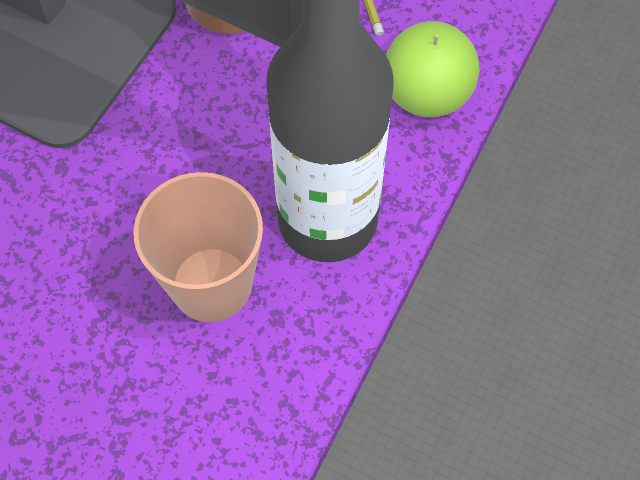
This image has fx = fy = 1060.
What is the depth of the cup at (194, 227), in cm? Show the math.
Actual size ≈ 10.0 cm
Edge pixels: (161, 185), (249, 294)
Apparent size = √((249 − 161)² + (294 − 185)²) = 140 px
Distance = focal length × actual size / apparent size = 1060 × 10.0 / 140 = 75.7 cm
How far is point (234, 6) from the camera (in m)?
0.675
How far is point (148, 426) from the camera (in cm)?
73.6
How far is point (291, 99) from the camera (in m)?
0.612
